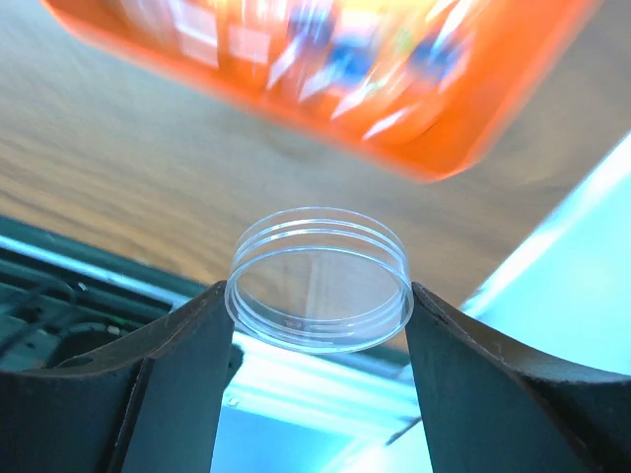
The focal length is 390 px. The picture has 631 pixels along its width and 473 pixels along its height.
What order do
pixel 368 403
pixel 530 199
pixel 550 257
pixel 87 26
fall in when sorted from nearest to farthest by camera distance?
pixel 87 26 < pixel 530 199 < pixel 550 257 < pixel 368 403

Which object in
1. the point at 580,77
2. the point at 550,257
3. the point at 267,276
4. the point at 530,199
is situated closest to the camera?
the point at 267,276

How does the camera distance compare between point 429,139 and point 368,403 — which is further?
point 368,403

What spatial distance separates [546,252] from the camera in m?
0.301

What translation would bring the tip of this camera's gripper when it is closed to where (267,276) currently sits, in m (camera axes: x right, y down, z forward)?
(-0.021, -0.005, 0.004)

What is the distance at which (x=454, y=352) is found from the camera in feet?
0.301

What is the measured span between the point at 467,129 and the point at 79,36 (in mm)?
198

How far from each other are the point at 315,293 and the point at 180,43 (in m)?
0.143

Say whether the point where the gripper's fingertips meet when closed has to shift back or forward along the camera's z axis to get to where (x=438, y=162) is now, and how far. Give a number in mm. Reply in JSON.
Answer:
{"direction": "forward", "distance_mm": 45}

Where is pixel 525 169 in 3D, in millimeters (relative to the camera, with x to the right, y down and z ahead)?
(134, -48, 255)

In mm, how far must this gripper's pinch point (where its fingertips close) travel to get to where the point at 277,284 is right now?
18

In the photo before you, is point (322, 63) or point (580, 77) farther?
point (580, 77)

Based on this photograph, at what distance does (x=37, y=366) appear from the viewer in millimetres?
304

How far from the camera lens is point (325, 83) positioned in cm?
20.6

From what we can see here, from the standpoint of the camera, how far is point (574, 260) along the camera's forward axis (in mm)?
298

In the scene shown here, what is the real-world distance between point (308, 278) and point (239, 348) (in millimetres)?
197

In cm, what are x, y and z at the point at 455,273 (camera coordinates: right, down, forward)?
(10.2, 2.4, 30.1)

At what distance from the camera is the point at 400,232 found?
27.4 centimetres

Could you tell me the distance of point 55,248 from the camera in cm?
26.0

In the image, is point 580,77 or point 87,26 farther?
point 580,77

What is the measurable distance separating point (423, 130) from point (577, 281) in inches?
7.05

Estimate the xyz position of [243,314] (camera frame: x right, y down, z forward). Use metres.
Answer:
(-0.030, 0.027, 0.145)

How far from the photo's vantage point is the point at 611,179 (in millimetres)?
266

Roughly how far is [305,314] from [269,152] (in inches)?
4.60

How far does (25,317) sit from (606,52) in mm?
420

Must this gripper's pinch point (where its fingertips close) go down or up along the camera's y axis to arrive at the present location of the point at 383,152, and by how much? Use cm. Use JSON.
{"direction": "up", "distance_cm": 7.1}

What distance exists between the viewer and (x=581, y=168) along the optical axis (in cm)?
25.8
